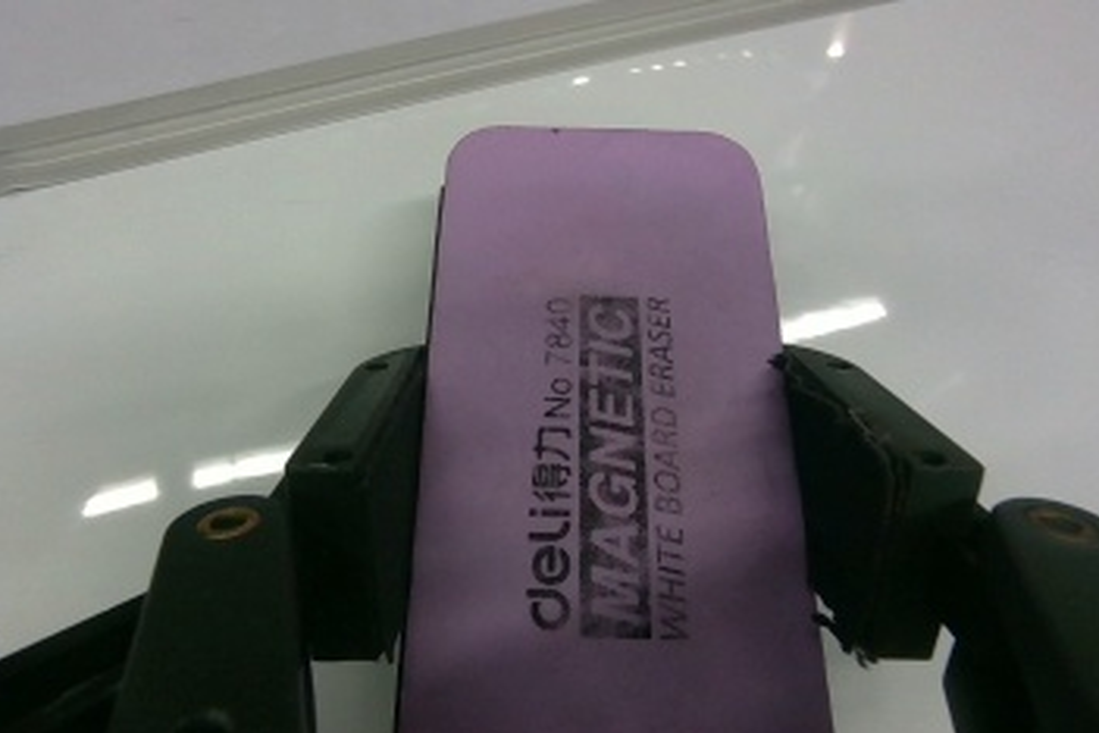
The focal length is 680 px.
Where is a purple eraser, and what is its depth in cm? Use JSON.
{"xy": [612, 631], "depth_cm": 7.4}
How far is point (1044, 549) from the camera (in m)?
0.059
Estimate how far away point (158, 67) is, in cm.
16.5
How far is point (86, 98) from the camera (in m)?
0.162
